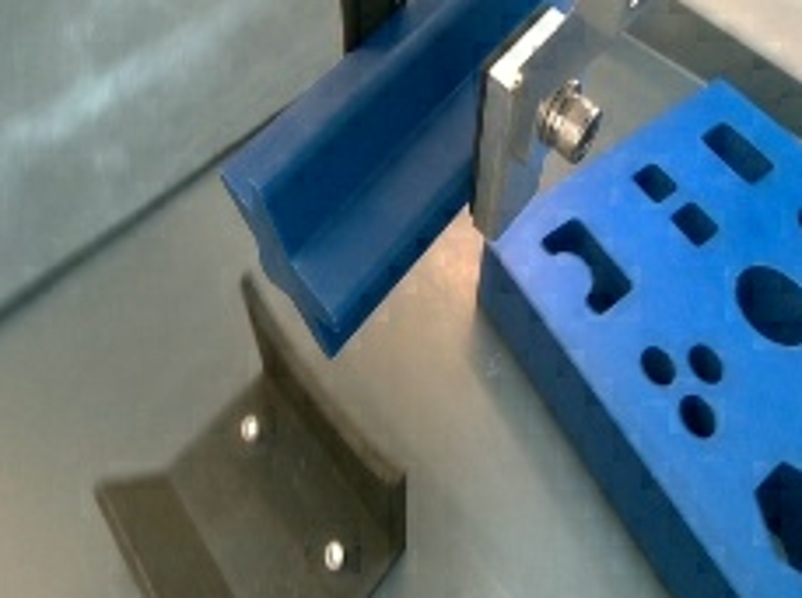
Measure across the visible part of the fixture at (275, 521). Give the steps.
Real size ~ 12.4 cm
Opposite edges: (182, 456), (374, 590)
Size in the image = sqrt((374 - 182)**2 + (590 - 456)**2) = 234 px
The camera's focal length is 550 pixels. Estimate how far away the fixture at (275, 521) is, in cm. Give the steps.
Distance from the camera = focal length * real size / size in the image = 550 * 12.4 / 234 = 29.1 cm
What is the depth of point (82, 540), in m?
0.295
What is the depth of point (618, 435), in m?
0.277
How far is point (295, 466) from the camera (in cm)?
30.9
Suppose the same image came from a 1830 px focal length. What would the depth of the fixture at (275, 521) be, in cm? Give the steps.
Distance from the camera = focal length * real size / size in the image = 1830 * 12.4 / 234 = 97.0 cm
